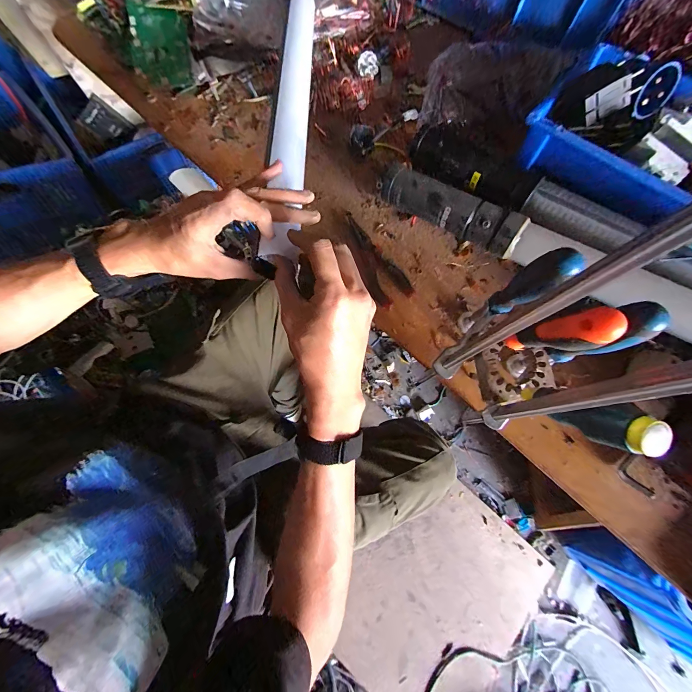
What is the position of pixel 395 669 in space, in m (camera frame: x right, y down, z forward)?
(0.140, 0.909, 0.864)

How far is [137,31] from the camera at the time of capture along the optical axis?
1.688ft

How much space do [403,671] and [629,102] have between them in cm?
132.1

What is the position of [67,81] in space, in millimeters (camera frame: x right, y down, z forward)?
(-1011, -962, 1116)

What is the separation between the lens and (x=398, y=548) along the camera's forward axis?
37.24 inches

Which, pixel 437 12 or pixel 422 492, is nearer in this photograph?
pixel 422 492

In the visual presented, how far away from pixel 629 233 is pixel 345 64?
1.717 feet

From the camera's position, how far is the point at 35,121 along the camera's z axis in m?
1.309

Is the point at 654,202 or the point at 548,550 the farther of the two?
the point at 548,550

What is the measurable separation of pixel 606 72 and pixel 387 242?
35.5 centimetres

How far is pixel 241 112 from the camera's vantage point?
1.726 ft

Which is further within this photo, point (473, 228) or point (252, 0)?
point (252, 0)

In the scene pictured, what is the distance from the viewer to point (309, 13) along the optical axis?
1.508 feet

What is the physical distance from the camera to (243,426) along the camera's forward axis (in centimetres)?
53.4

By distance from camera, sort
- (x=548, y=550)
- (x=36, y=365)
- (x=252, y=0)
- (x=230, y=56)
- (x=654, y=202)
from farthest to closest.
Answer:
(x=548, y=550) > (x=36, y=365) > (x=230, y=56) > (x=252, y=0) > (x=654, y=202)

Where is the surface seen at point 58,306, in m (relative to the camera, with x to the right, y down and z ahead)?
(-0.299, -0.042, 0.320)

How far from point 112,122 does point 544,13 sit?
1247 millimetres

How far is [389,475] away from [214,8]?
2.615 feet

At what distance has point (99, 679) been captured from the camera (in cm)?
19.0

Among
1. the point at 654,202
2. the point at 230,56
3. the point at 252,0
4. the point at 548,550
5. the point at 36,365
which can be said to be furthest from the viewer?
the point at 548,550

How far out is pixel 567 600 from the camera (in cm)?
97.4

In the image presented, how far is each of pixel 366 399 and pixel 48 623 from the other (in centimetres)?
95.2

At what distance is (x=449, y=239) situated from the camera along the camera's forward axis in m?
0.455
